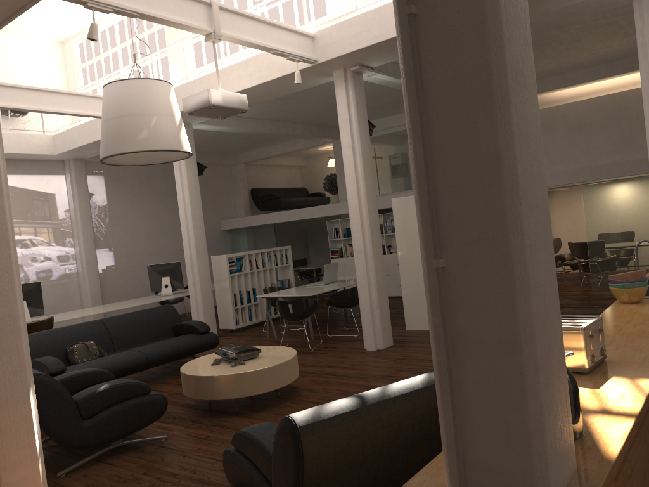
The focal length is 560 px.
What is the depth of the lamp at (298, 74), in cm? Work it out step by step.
Opposite edges: (297, 61), (297, 84)
Actual size ≈ 36.2 cm
Size in pixels = 84 - 61 = 23 px
Depth = focal length × actual size / size in pixels = 560 × 36.2 / 23 = 881.4 cm
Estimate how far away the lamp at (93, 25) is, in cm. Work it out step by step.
Opposite edges: (92, 7), (93, 41)
Actual size ≈ 37.5 cm
Size in pixels = √((93 - 92)² + (41 - 7)²) = 34 px
Depth = focal length × actual size / size in pixels = 560 × 37.5 / 34 = 617.6 cm
